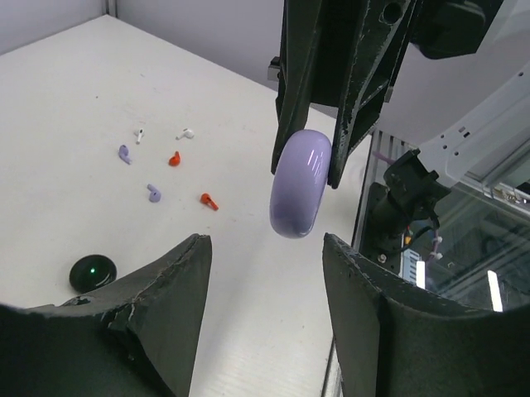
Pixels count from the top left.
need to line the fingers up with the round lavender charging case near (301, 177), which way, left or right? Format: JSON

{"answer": "right"}

